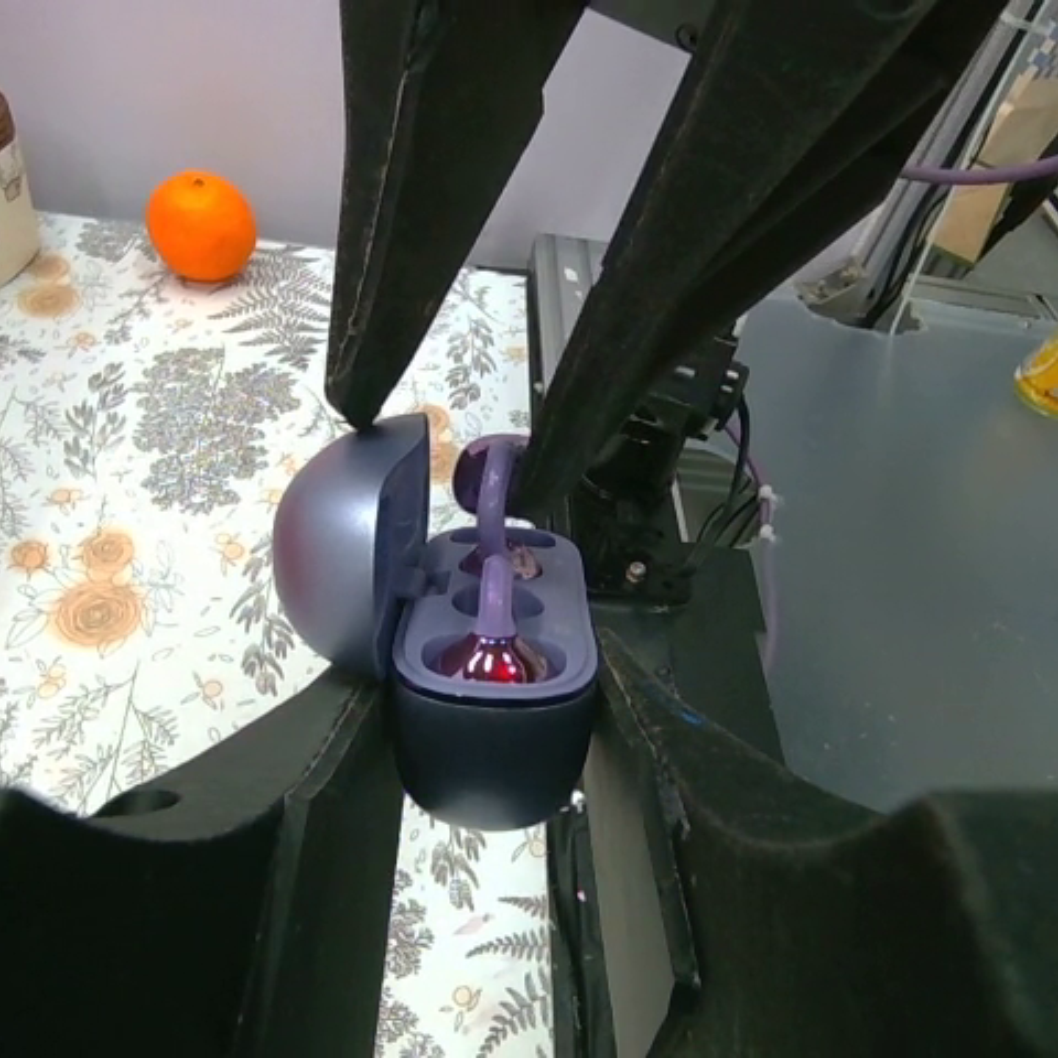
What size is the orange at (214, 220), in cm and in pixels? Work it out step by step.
Physical size ≈ 7.1 cm
Edge pixels: (158, 249), (247, 204)
Apparent size = √((247 − 158)² + (249 − 204)²) = 100 px
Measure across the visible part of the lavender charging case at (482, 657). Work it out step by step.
Physical size ≈ 5.4 cm
Edge pixels: (336, 443), (572, 789)
Apparent size = √((572 − 336)² + (789 − 443)²) = 419 px
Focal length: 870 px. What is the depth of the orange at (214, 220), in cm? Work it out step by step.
Depth = focal length × physical size / apparent size = 870 × 7.1 / 100 = 61.8 cm
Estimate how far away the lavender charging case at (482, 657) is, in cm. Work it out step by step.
Depth = focal length × physical size / apparent size = 870 × 5.4 / 419 = 11.2 cm
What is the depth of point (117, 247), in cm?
65.8
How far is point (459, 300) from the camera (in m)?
0.68
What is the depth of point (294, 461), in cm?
54.1
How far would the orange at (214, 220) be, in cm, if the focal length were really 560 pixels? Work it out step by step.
Depth = focal length × physical size / apparent size = 560 × 7.1 / 100 = 39.8 cm
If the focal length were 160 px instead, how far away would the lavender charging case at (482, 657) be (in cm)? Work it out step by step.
Depth = focal length × physical size / apparent size = 160 × 5.4 / 419 = 2.1 cm
